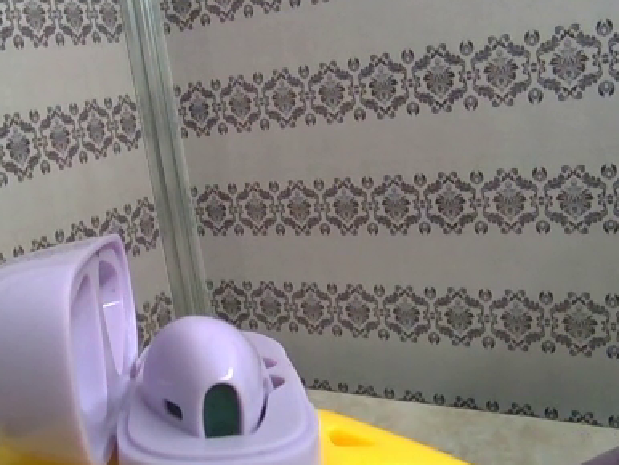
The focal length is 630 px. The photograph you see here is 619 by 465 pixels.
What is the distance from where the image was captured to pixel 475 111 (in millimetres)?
667

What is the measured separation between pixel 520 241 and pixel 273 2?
0.37m

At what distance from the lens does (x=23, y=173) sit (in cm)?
62.3

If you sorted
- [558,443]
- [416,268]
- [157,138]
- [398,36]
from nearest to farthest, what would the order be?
[558,443]
[398,36]
[416,268]
[157,138]

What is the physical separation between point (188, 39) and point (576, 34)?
1.406 ft

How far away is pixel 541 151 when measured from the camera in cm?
65.5

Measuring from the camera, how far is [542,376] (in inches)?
28.38

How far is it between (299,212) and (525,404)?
1.085 ft

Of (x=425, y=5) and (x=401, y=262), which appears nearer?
(x=425, y=5)

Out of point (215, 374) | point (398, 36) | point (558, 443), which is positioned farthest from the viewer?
point (398, 36)

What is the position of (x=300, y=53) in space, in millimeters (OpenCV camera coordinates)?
(-11, -204, 719)

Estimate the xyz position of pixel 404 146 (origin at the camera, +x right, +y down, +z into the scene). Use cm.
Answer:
(10.2, -9.4, 70.7)

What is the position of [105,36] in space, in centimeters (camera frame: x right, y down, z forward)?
(-24.9, -24.0, 73.7)

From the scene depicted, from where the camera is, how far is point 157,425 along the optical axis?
0.195 ft

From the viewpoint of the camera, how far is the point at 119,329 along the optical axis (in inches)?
3.00

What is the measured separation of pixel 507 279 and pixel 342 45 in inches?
12.13

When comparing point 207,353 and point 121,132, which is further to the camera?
point 121,132

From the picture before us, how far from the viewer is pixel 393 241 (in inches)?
29.32

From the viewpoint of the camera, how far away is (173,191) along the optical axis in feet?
2.70

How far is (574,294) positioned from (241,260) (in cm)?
38.9

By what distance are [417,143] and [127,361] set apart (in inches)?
25.56

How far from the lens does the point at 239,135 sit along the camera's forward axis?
0.78m

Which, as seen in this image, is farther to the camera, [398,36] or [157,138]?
[157,138]
